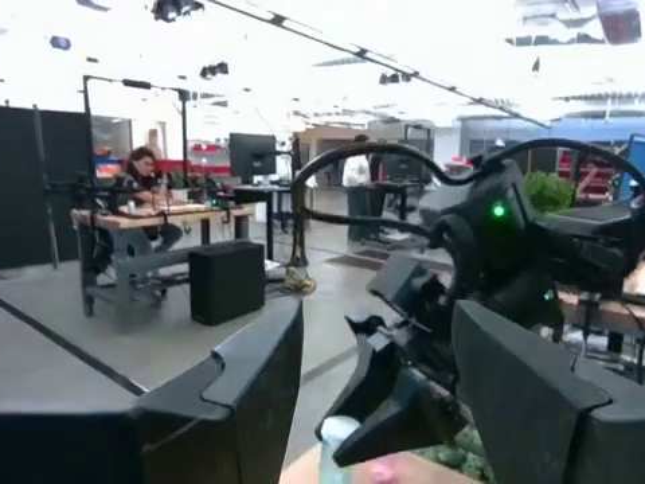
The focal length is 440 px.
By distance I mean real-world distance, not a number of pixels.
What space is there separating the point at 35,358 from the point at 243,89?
142.60 inches

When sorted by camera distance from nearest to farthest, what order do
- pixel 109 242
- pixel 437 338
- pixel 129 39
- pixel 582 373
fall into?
pixel 582 373, pixel 437 338, pixel 109 242, pixel 129 39

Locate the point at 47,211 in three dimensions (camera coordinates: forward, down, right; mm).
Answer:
(4476, -301, -2734)

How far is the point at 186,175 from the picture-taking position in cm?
400.0

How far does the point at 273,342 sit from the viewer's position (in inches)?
3.13

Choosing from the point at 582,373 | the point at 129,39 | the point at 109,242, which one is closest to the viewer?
the point at 582,373

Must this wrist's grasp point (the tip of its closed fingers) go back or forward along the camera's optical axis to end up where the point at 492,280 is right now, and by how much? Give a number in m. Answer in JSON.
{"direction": "forward", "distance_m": 0.196}

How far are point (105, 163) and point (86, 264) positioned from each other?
1095mm

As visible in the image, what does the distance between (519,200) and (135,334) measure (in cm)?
328.2

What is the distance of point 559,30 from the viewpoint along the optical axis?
13.984 feet

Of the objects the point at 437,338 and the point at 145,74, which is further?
the point at 145,74

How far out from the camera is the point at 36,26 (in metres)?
4.423

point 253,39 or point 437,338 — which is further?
point 253,39

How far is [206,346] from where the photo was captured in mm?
2986

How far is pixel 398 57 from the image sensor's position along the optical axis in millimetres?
5167

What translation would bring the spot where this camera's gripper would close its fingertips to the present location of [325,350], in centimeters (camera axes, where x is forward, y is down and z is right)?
(285.3, 71.6, 1.2)

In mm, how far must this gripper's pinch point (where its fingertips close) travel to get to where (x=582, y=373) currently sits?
49

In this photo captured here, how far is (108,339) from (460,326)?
3379 mm

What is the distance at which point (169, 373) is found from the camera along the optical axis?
2621mm

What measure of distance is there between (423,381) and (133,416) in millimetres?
261

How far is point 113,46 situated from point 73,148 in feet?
3.946

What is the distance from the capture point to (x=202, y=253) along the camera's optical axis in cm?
328.0

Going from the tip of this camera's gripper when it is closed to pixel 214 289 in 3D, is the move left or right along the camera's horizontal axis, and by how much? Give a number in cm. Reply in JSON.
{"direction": "left", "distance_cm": 81.3}

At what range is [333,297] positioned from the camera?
13.039ft

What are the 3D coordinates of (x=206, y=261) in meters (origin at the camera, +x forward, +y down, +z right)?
(3.259, 0.144, -0.848)

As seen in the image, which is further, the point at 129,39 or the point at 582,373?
the point at 129,39

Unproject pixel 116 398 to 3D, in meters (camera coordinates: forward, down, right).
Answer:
(2.353, 0.832, -1.090)
